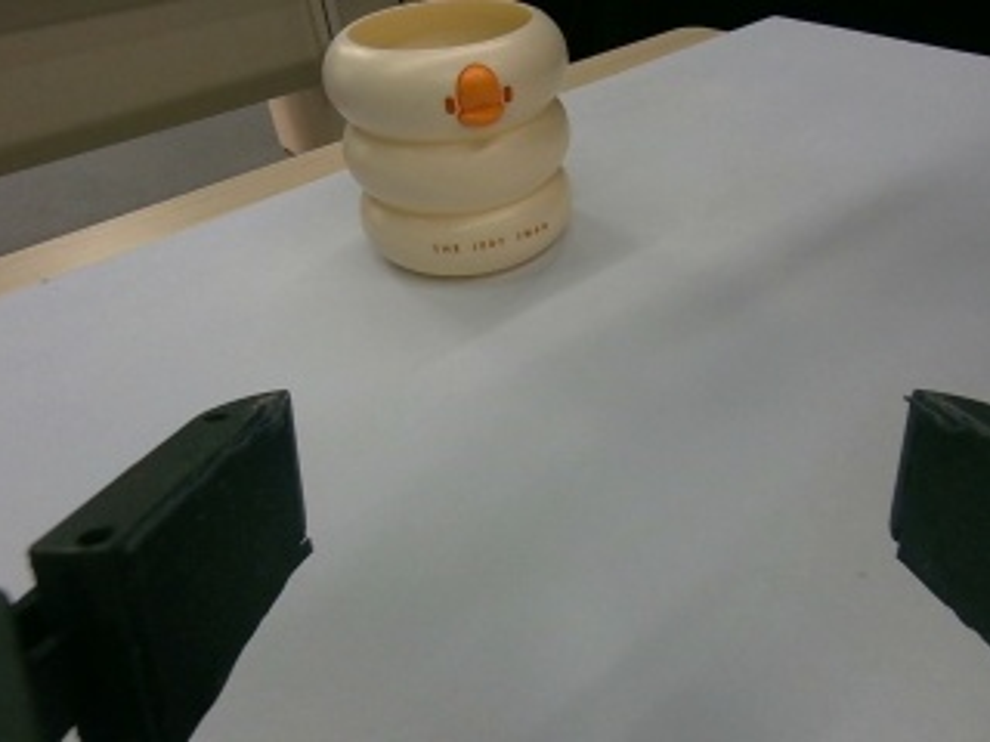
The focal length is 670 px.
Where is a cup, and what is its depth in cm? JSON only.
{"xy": [453, 140], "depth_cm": 26.7}
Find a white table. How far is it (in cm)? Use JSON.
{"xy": [694, 310], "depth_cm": 28.8}
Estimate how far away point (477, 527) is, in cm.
21.3
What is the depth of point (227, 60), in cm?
149.6
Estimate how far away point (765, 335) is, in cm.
27.4
